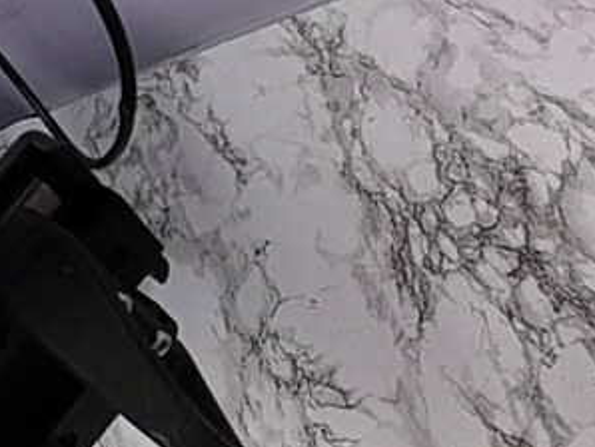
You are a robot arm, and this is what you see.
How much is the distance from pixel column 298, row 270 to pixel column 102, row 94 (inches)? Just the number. 11.4
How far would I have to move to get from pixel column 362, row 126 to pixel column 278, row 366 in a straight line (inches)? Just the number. 8.7
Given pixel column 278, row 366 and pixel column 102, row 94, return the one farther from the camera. pixel column 102, row 94
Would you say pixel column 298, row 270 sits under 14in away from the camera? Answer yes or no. No
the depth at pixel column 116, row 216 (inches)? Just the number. 6.5
